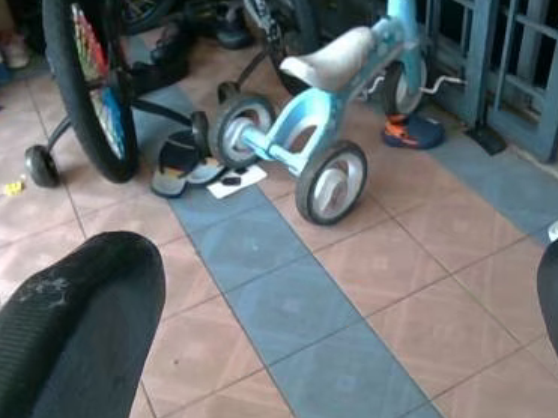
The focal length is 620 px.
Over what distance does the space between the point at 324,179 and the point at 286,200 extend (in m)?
0.160

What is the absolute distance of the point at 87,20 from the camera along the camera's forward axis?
4.482ft

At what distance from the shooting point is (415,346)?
101.9 cm

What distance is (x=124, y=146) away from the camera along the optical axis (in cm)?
141.0

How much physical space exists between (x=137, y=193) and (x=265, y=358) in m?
0.551

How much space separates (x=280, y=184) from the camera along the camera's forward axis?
4.494 feet

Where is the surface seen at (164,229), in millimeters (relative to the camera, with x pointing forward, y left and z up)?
(1310, 237, -43)

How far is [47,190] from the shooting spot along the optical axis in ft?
4.772

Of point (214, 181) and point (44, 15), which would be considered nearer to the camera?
point (44, 15)

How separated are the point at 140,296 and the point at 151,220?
1268 millimetres

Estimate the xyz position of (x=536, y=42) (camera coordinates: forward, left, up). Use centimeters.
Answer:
(123.7, -52.6, 34.0)

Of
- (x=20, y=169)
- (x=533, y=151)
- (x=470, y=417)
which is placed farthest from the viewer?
(x=20, y=169)

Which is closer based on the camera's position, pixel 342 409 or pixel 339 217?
pixel 342 409

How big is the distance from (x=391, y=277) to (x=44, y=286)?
109.3 cm

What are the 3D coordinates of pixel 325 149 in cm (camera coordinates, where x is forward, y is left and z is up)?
(117.5, -9.0, 11.3)

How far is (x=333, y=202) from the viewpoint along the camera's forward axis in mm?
1220

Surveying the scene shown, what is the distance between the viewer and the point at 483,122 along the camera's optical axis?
1399mm

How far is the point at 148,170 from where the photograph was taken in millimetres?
1462

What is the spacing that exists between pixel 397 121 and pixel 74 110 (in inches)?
27.48

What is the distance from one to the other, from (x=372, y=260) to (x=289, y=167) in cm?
26.4

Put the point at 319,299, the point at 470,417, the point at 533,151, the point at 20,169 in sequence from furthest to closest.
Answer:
the point at 20,169, the point at 533,151, the point at 319,299, the point at 470,417

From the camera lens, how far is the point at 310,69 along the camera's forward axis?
119.4 cm

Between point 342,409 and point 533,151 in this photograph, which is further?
point 533,151
